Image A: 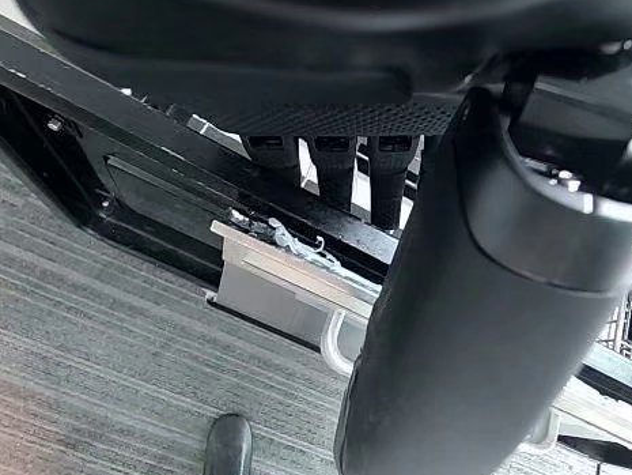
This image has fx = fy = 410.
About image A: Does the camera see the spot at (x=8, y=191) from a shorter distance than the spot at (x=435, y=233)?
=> no
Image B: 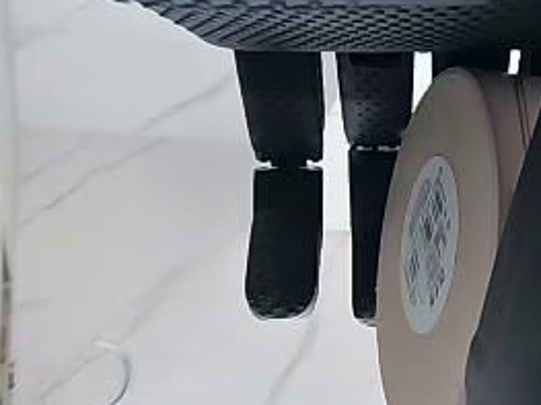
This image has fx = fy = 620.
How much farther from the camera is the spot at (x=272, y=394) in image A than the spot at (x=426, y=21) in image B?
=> 61.8 cm
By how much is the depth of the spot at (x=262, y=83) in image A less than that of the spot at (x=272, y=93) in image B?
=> 8.2 cm
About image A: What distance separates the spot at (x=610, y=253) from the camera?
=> 5.4 cm
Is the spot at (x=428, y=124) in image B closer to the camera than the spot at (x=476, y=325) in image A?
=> no
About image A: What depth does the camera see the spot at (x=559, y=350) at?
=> 6.5 cm
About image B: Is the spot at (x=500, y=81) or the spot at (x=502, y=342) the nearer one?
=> the spot at (x=502, y=342)
